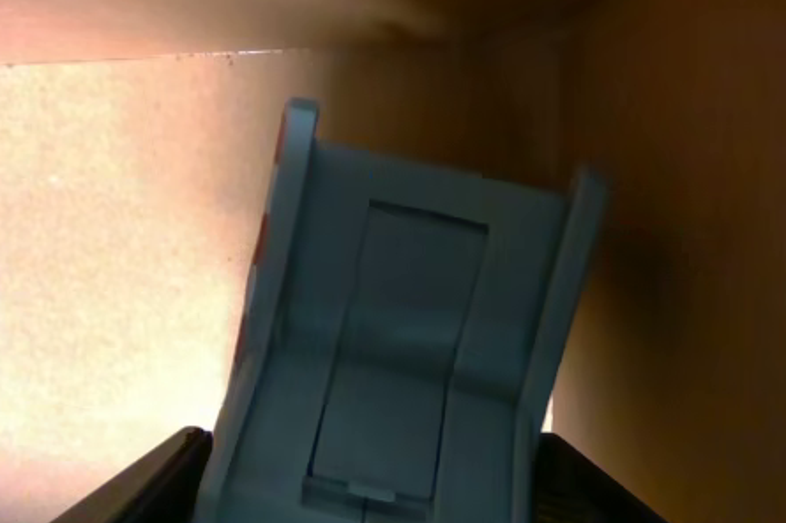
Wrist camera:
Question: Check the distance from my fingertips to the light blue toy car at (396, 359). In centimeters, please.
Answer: About 2.4 cm from the light blue toy car at (396, 359).

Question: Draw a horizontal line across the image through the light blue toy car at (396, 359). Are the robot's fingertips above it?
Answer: No.

